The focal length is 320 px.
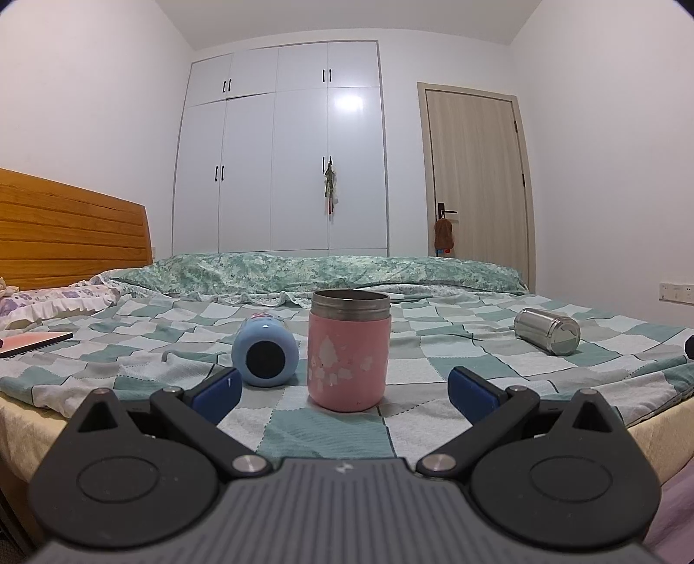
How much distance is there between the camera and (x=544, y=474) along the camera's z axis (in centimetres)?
4.9

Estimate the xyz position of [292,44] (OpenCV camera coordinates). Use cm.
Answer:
(-48.0, -217.5, 225.3)

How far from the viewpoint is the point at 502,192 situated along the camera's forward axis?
2.315m

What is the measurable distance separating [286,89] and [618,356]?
2757 millimetres

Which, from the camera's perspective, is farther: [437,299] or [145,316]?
[437,299]

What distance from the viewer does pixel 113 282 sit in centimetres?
106.6

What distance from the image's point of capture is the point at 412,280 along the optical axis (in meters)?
1.150

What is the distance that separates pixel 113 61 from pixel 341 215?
2.035 metres

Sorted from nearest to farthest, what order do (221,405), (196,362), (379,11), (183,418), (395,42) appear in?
(183,418) → (221,405) → (196,362) → (379,11) → (395,42)

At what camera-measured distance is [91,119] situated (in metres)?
1.255

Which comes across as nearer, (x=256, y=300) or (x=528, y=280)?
(x=256, y=300)

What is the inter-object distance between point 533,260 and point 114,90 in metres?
3.342

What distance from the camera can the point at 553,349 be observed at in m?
0.421

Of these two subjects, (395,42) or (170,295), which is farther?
(395,42)

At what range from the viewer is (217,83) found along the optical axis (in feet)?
7.499

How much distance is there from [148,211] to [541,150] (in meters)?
3.091

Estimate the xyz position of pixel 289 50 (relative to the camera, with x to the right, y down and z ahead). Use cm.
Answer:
(-49.7, -209.3, 225.7)

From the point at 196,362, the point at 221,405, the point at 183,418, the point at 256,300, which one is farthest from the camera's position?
the point at 256,300

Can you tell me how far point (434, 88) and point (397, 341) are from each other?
8.340 ft

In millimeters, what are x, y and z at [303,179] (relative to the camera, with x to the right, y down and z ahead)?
(-321, -819, 2332)

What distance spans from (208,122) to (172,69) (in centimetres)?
64.2

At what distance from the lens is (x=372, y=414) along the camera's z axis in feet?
0.946

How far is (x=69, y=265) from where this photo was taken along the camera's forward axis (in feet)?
3.744
